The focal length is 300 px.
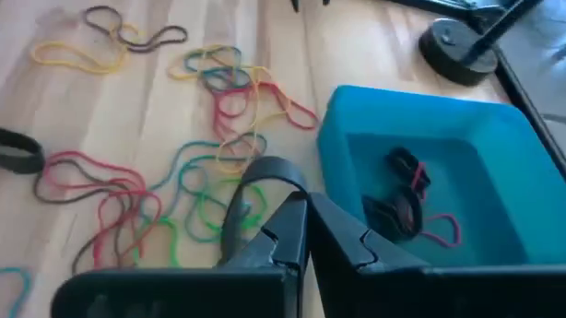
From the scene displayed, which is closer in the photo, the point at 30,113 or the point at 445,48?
the point at 30,113

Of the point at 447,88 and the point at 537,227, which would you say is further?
the point at 447,88

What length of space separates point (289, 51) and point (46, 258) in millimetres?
338

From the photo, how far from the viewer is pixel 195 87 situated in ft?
1.084

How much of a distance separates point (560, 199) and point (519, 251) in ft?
0.229

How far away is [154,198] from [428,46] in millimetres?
459

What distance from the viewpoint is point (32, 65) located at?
29.0 cm

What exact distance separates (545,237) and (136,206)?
416mm

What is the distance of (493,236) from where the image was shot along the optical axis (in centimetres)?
33.6

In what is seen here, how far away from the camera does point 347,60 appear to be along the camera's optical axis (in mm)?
425

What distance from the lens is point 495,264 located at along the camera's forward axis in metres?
0.316

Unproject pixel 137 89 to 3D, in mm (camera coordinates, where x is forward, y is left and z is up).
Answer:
(309, 150, 71)

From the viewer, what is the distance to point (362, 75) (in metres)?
0.419

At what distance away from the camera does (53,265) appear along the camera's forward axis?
8.52 inches

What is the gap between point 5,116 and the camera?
259 mm

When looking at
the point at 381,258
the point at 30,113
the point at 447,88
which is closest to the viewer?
the point at 381,258

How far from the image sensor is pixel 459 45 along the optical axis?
1.556 ft

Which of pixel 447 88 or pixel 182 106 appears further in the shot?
pixel 447 88

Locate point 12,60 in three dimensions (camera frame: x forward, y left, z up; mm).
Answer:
(288, 262, 95)

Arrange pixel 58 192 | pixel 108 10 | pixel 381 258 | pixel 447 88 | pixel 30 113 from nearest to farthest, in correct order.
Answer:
pixel 381 258 < pixel 58 192 < pixel 30 113 < pixel 108 10 < pixel 447 88

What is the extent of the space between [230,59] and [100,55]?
0.140 m

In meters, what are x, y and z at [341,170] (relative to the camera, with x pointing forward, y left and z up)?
(0.266, -0.052, -0.010)
